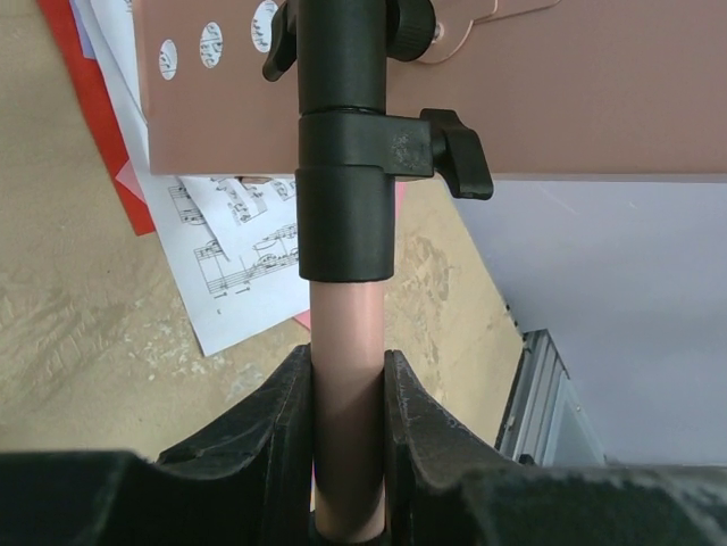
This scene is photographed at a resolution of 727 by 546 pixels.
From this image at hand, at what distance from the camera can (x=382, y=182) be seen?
11.4 cm

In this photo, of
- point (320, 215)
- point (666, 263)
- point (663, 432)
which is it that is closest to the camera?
point (320, 215)

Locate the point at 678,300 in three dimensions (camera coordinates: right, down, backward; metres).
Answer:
(0.388, 0.034, -0.587)

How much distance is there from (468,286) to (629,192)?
207 mm

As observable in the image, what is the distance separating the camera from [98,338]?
0.819 ft

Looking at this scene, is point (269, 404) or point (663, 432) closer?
point (269, 404)

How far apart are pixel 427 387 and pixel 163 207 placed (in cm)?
28.7

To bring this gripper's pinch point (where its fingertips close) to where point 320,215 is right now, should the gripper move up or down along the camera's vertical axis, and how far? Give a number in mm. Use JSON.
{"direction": "up", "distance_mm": 38}

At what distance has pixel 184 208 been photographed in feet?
0.982

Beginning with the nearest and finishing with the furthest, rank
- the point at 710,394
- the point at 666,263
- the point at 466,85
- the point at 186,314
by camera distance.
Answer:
the point at 466,85, the point at 186,314, the point at 666,263, the point at 710,394

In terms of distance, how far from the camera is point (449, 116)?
0.144 metres

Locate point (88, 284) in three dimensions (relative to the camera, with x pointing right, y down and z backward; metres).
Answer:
(-0.140, 0.006, -0.251)

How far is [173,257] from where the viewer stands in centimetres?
28.9

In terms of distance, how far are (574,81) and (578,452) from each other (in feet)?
2.333

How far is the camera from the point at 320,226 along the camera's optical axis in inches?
4.48

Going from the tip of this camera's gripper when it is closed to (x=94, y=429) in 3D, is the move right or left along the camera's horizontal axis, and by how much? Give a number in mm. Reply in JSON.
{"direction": "left", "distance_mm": 128}

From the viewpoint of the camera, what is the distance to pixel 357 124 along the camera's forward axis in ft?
0.359

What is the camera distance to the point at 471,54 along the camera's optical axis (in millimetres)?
144

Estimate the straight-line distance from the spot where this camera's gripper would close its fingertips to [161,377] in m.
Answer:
0.166

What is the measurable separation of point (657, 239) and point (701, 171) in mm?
514

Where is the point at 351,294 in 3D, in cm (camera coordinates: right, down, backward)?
(-0.3, 0.5, -11.7)

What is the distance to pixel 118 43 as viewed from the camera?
0.285m

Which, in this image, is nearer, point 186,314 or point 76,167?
point 76,167

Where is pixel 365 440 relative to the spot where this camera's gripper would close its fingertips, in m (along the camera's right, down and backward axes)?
(0.003, 0.002, 0.070)

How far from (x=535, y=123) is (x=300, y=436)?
0.342ft

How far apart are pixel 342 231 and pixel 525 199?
0.530m

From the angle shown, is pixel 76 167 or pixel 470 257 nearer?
pixel 76 167
